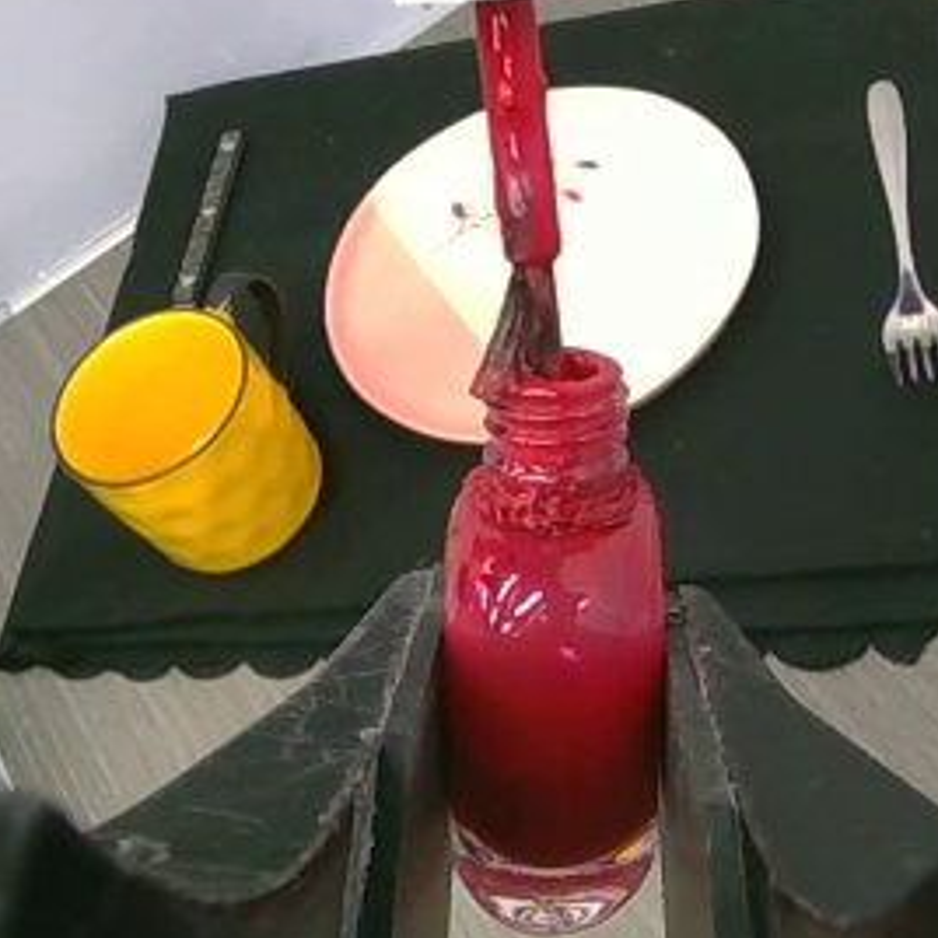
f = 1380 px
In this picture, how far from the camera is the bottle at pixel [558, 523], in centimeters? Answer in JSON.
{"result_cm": 11.5}
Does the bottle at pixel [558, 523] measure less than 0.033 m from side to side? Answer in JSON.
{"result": true}
